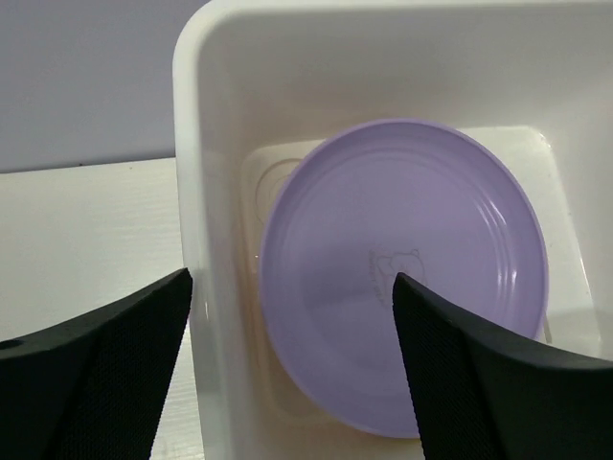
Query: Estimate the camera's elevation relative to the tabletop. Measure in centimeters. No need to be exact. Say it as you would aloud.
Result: thirty-three centimetres
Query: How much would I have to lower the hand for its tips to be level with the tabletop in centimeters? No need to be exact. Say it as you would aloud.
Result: eighteen centimetres
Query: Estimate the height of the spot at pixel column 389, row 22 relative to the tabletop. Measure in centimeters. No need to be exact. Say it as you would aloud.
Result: fifteen centimetres
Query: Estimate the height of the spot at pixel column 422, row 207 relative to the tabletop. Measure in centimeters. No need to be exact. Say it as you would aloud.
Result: nine centimetres
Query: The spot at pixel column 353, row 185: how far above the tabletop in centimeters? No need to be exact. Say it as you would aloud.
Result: nine centimetres
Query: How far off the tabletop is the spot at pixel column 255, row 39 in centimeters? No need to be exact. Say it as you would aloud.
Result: fifteen centimetres
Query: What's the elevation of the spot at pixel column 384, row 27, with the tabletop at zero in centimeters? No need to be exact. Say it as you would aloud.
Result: fifteen centimetres
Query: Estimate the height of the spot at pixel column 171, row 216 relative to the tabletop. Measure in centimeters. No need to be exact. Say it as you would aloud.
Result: zero centimetres
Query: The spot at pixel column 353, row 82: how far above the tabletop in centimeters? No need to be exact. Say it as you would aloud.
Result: ten centimetres
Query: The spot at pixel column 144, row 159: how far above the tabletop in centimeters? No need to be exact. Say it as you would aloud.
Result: zero centimetres
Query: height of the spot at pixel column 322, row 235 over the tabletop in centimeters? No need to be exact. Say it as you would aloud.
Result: nine centimetres
